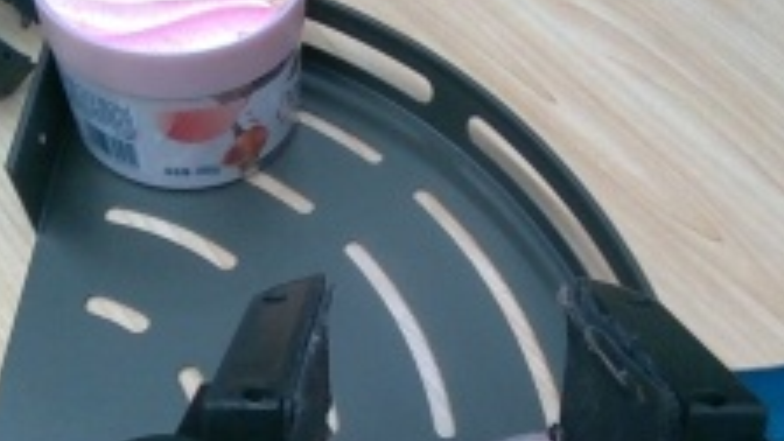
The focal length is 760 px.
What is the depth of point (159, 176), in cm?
29.6
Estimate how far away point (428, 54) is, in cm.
30.3
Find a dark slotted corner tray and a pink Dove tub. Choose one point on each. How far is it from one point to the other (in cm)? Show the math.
Dark slotted corner tray: pixel (162, 397), depth ≈ 25.9 cm
Pink Dove tub: pixel (166, 33), depth ≈ 25.0 cm
Difference in the image plane ≈ 12.1 cm
Depth difference = 25.9 - 25.0 = 0.9 cm
Distance = √(difference in the image plane² + depth difference²) = √(12.1² + 0.9²) = 12.1 cm
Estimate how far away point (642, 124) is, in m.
0.354
